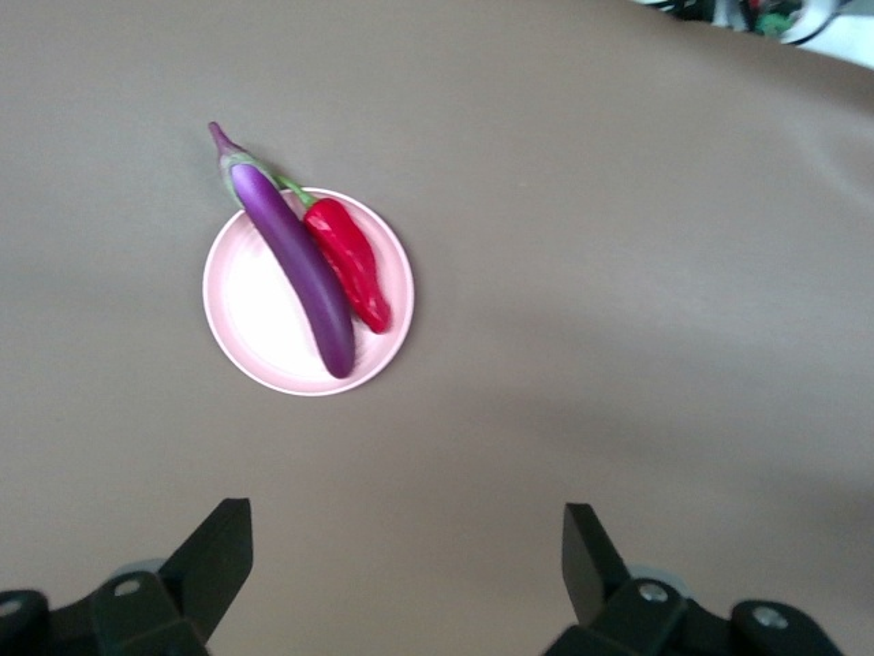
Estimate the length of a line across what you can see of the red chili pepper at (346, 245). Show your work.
Actual size ~ 4.2 cm
Endpoints: (325, 258), (364, 235)
Apparent size = sqrt((364 - 325)**2 + (258 - 235)**2) = 45 px
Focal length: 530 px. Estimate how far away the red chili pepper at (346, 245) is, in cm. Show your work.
Depth = focal length * actual size / apparent size = 530 * 4.2 / 45 = 49.5 cm
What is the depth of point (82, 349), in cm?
53.2
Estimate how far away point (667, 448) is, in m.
0.57
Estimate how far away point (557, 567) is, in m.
0.58
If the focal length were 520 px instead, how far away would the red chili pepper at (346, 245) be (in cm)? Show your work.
Depth = focal length * actual size / apparent size = 520 * 4.2 / 45 = 48.5 cm
